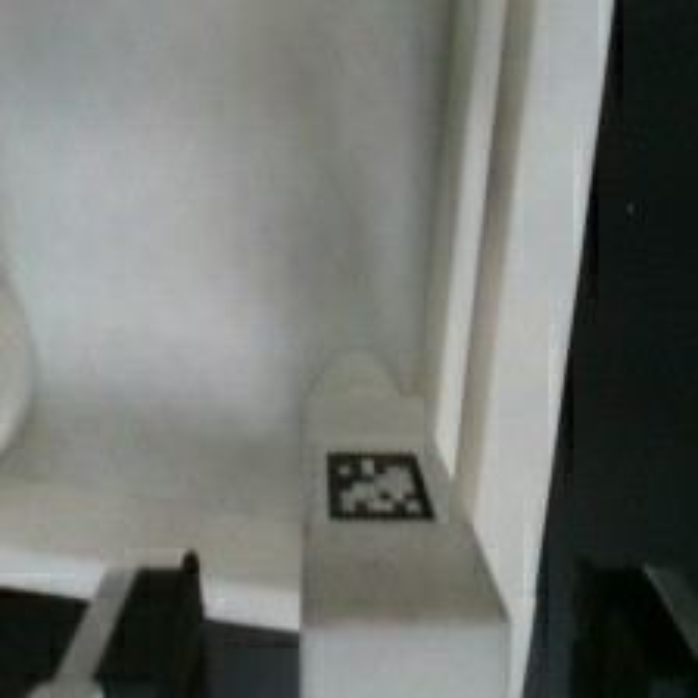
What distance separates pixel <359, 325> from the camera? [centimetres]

Somewhere near 15.5 centimetres.

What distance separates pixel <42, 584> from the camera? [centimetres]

Somewhere near 12.9 centimetres.

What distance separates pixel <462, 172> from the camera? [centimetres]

Somewhere near 12.8 centimetres.

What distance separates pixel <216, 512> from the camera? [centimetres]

Somewhere near 15.7 centimetres.

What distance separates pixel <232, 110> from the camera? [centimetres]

Somewhere near 14.4 centimetres.

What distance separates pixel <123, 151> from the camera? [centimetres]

Somewhere near 14.3 centimetres.

